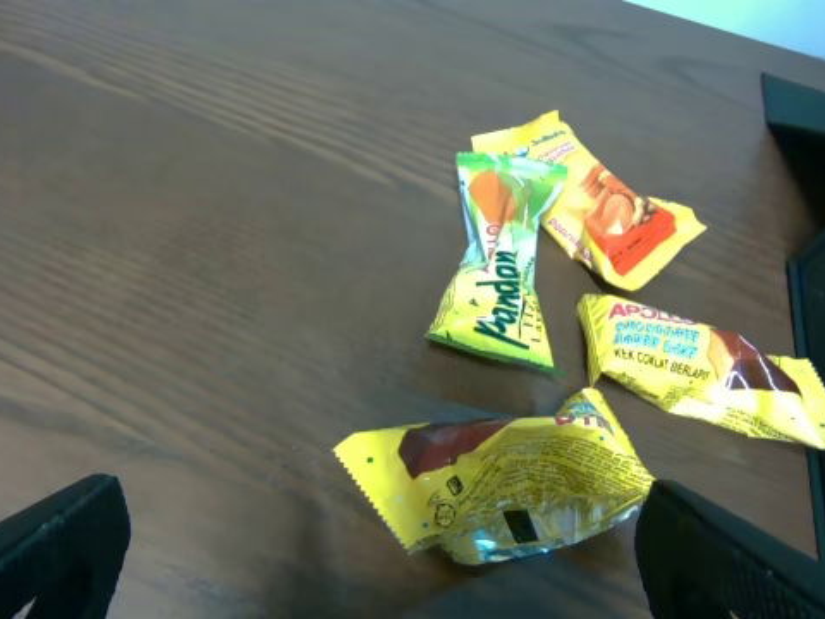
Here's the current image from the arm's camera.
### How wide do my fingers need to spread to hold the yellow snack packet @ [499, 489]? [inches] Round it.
2 inches.

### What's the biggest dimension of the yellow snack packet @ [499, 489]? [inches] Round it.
4 inches.

